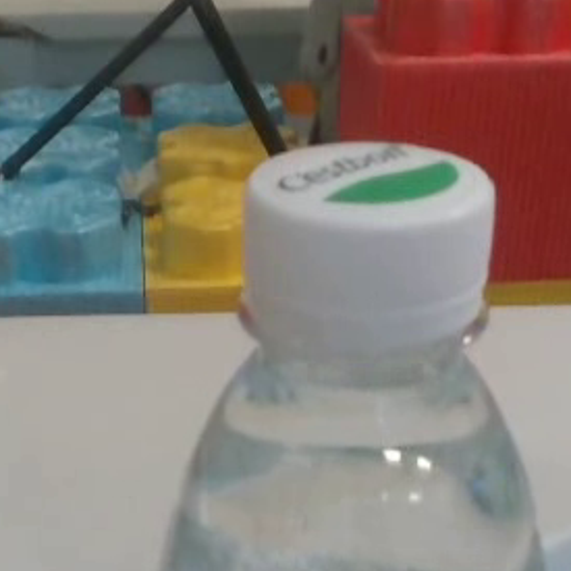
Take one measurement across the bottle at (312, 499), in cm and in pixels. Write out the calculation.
Physical span: about 5.0 cm
Edges: (181, 499), (530, 499)
Span in pixels = 530 - 181 = 349 px
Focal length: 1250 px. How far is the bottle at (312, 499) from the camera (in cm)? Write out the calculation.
Depth = focal length * physical span / span in pixels = 1250 * 5.0 / 349 = 17.9 cm
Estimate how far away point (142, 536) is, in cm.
42.0
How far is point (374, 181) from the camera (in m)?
0.160
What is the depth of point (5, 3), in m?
1.290
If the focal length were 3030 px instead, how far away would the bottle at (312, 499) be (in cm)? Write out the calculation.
Depth = focal length * physical span / span in pixels = 3030 * 5.0 / 349 = 43.4 cm
